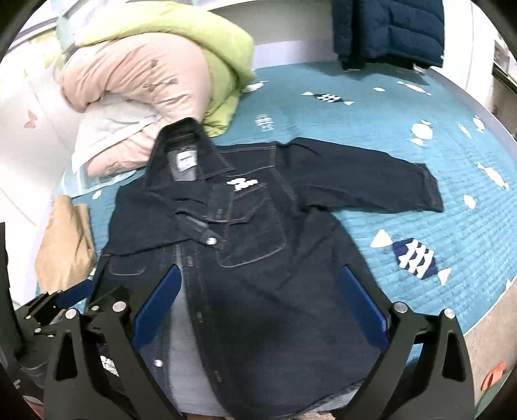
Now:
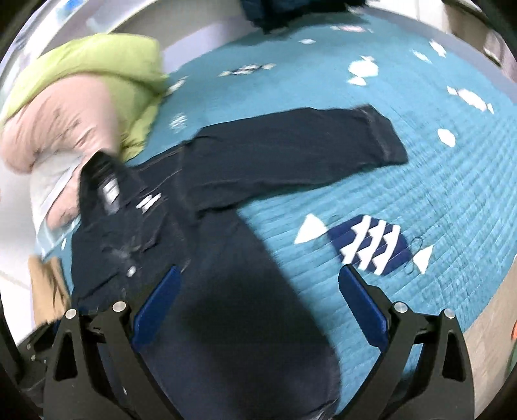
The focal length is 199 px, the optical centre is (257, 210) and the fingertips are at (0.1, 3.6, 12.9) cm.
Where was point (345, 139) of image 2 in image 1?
[408, 185]
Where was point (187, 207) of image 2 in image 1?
[292, 199]
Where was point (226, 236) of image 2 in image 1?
[327, 231]
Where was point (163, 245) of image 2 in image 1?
[254, 226]
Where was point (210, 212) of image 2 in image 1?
[316, 209]
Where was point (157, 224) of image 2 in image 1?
[253, 206]
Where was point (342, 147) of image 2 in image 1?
[406, 190]
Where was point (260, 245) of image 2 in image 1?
[352, 242]
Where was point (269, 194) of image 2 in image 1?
[354, 208]
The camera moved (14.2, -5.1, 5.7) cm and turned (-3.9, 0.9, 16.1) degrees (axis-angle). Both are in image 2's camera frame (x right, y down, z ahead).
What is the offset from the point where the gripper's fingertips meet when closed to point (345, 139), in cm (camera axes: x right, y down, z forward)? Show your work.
Same point in image 1: (408, 185)
Lens distortion: too large to triangulate
Depth by eye ≈ 24.9 cm
Right of the camera ≈ 12.4 cm
Down from the camera ≈ -10.0 cm
Offset = (right, down, depth) − fingertips = (12.4, -10.0, 24.9) − (0.1, 3.6, 12.9) = (12.3, -13.6, 12.0) cm
Would the fingertips close on that exact spot? no
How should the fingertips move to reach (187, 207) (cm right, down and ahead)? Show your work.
Same point in image 1: (292, 199)
Lens distortion: small
Without the rotation = (292, 199) rotated by (3.9, -0.9, -16.1) degrees = (283, 177)
Parallax in x = 283 − 187 = 96 px
Pixels from centre = 283 − 257 = 26 px
Depth = (focal length × move right − pixels from centre × move ahead) ÷ parallax = (199 × 14.2 − 26 × 5.7) ÷ 96 = (2825.8 − 148.2) ÷ 96 = 2677.6 ÷ 96 = 27.9 cm
Right of the camera ≈ -10.3 cm
Down from the camera ≈ -0.4 cm
Offset = (right, down, depth) − fingertips = (-10.3, -0.4, 27.9) − (0.1, 3.6, 12.9) = (-10.4, -4.0, 15.0) cm
Would the fingertips close on that exact spot? no
